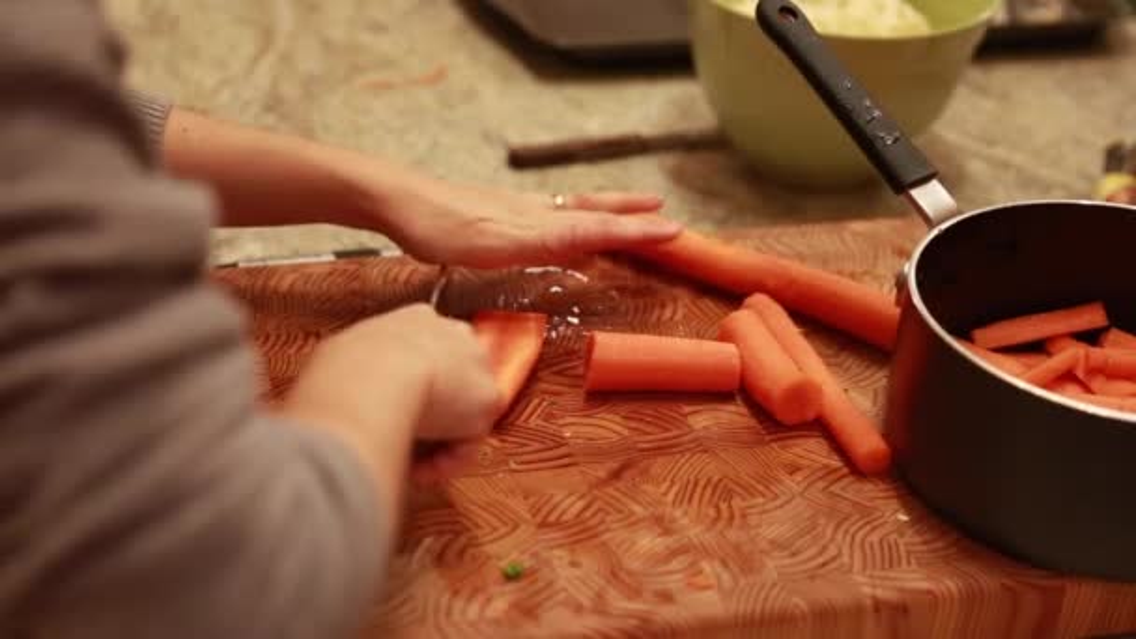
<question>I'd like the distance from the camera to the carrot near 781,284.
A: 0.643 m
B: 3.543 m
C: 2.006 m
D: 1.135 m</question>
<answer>D: 1.135 m</answer>
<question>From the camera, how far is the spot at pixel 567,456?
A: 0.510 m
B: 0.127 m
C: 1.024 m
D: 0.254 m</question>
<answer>C: 1.024 m</answer>
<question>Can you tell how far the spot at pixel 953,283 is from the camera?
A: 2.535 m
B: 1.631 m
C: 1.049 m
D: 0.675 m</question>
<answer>C: 1.049 m</answer>
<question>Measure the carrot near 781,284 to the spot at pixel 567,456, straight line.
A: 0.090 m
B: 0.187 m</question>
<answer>B: 0.187 m</answer>
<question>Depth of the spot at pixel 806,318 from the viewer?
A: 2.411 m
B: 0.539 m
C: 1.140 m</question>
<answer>C: 1.140 m</answer>
